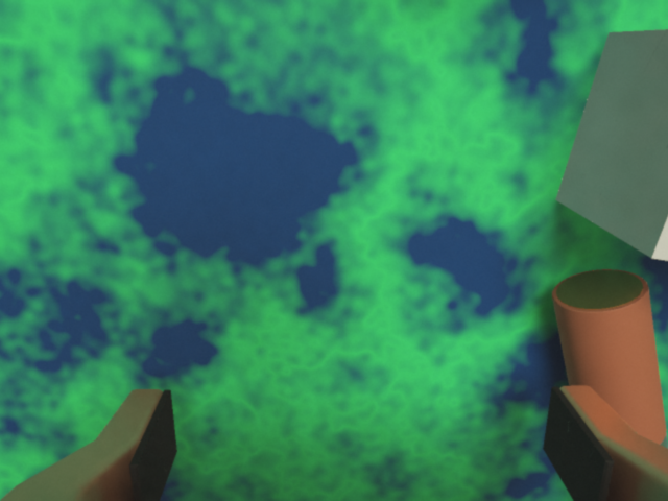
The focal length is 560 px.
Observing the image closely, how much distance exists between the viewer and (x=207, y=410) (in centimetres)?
15.7

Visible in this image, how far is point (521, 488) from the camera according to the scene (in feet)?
0.563

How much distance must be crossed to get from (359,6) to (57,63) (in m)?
0.068

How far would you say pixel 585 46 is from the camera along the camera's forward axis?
12.9 centimetres

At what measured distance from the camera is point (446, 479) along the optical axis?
16.9 centimetres

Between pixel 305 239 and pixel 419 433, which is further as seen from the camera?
pixel 419 433

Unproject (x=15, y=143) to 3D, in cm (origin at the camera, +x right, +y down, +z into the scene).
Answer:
(-7.4, -2.5, 12.9)

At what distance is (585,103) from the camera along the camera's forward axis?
133mm

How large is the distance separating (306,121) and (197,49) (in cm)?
2.9

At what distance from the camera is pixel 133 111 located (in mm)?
128

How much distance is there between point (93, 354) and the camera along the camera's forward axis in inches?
5.86

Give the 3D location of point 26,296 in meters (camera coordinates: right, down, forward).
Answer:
(-0.079, 0.012, 0.142)

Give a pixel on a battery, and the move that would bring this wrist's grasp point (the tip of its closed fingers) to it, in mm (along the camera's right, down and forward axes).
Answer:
[613, 344], offset (58, -19, -3)

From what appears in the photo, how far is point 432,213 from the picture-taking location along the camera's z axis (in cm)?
14.0

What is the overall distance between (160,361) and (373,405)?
2.36 inches

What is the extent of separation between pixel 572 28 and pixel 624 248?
0.057 metres

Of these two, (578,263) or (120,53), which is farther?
(578,263)
